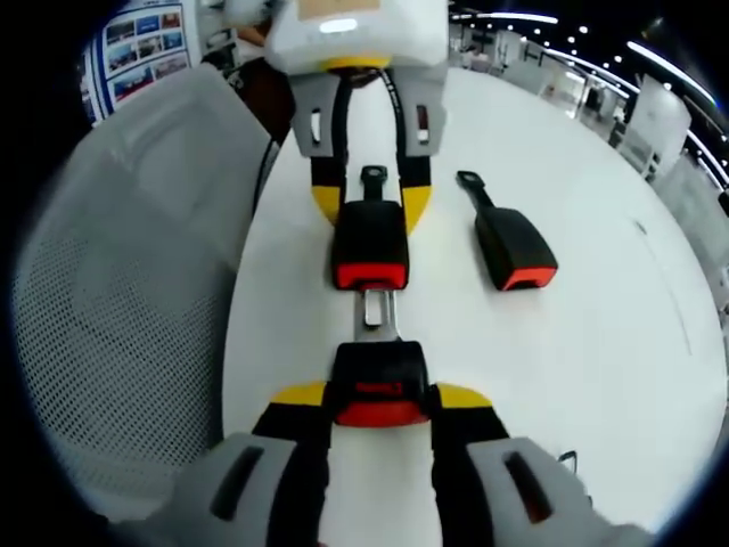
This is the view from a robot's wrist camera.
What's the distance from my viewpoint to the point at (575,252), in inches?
About 7.3 inches from the camera.
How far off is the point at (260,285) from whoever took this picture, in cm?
That's 17.3 centimetres.
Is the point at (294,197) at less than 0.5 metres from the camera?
Yes
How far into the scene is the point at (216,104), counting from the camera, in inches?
About 7.5 inches.
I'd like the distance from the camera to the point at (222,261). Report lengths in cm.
It's 20.0 centimetres away.
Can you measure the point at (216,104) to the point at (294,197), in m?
~0.177 metres
